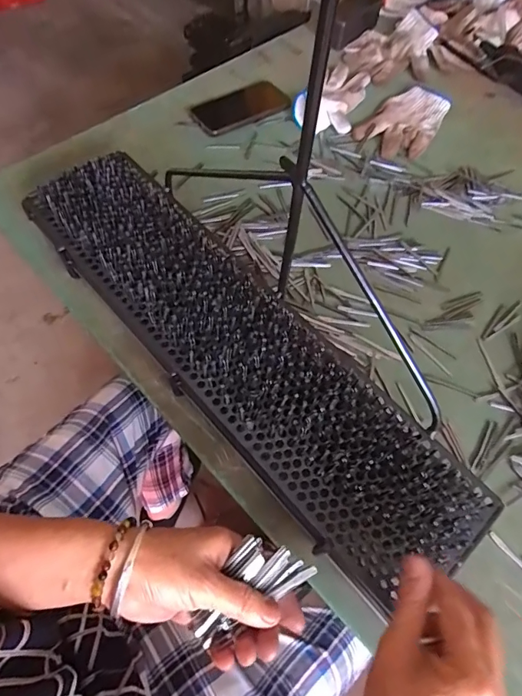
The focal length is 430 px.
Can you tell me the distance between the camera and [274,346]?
43.6 cm

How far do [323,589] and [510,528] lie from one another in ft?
0.669

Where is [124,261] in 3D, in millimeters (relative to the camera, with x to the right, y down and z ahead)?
(-150, -95, 477)

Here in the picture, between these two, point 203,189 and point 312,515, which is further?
point 203,189

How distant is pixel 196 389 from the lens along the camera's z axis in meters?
0.426

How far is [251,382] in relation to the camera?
1.393 ft

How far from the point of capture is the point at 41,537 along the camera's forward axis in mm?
289

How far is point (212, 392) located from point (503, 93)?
2.630ft

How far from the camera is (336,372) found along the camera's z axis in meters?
0.427

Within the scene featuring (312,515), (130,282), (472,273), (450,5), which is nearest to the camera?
(312,515)

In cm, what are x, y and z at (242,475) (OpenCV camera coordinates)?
(-1.9, 13.2, 45.2)

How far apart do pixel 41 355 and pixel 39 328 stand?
8.2 centimetres

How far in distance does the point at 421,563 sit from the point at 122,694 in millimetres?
264

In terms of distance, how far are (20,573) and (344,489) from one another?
0.836 ft

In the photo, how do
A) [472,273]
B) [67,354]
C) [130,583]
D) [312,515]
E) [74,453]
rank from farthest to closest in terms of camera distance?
1. [67,354]
2. [472,273]
3. [74,453]
4. [312,515]
5. [130,583]

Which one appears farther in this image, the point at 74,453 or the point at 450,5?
the point at 450,5

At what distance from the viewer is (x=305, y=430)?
0.407 m

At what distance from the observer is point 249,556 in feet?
1.012

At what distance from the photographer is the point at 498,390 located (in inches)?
20.38

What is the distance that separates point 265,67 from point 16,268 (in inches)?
35.11

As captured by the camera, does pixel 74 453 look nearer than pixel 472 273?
Yes

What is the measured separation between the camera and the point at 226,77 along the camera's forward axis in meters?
0.786

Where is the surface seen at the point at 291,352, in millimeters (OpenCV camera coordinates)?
(30, 4, 434)
